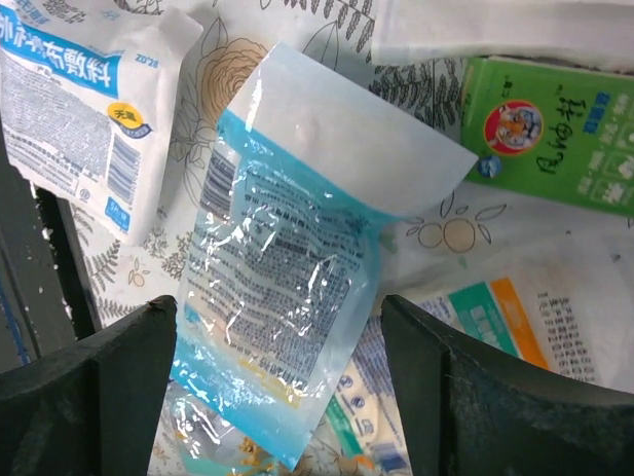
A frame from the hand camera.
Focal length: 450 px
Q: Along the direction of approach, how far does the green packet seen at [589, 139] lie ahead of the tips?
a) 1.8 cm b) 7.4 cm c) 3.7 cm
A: a
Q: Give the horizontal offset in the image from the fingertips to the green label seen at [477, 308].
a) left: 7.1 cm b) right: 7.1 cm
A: b
